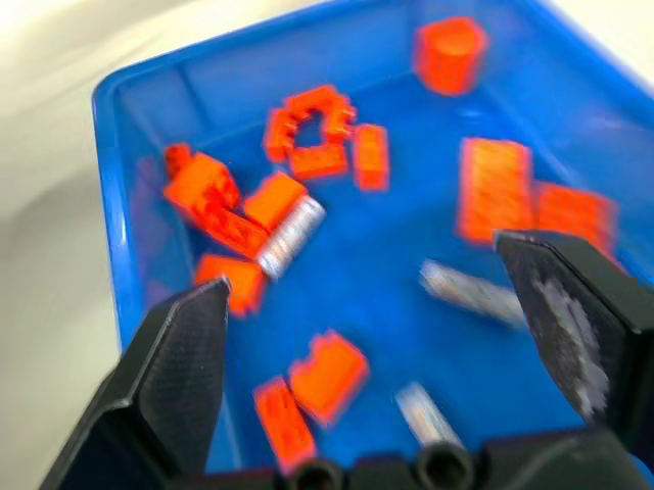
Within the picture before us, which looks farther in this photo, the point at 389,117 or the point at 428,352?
the point at 389,117

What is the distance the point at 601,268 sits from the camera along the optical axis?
0.226 feet

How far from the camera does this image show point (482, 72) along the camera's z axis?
0.241m

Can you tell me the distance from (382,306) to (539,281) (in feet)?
0.363

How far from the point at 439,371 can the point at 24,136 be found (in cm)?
28.3

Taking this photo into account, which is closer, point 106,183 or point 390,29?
point 106,183

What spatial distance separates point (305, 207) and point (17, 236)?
0.161 m

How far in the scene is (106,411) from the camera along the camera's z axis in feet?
0.189

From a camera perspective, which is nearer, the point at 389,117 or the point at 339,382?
the point at 339,382

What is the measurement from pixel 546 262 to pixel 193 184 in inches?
6.88

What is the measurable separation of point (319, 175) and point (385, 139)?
1.80 inches

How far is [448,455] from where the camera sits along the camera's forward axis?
5.0 cm

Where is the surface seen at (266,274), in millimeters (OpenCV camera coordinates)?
(-28, 15, 202)

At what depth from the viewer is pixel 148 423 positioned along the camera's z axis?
0.061 m

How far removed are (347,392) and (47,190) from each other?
205 millimetres

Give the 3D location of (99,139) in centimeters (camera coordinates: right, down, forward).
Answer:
(-10.4, -4.9, 18.6)

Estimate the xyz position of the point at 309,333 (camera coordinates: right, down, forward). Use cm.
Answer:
(-0.6, 4.1, 18.7)

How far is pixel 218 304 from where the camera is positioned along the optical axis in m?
0.097

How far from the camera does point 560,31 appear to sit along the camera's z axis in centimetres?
18.9

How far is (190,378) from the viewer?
7.6 cm

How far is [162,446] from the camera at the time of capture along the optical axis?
6.3 cm
